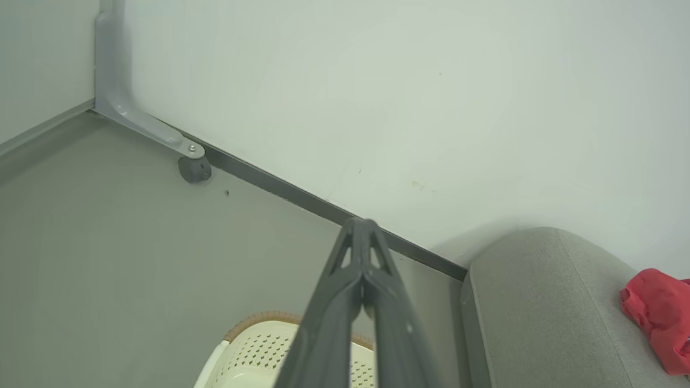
Estimate depth: the spot at [463, 365]. Answer in inches. Tell me briefly.
Estimated at 25.8 inches.
Which is farther from the spot the photo was taken from, the spot at [241, 24] or the spot at [287, 106]? Tell me briefly.
It would be the spot at [287, 106].
Please tell me whether the spot at [562, 43] or the spot at [209, 180] is farther from the camera. Tell me briefly.
The farther one is the spot at [209, 180].
Give the depth of the spot at [144, 96] relative to the camera. Answer in inches. Tell me briefly.
23.9 inches, roughly.
If I'm looking through this camera, how far away is the spot at [69, 2], in inches? Tell me briefly.
It's 16.2 inches away.
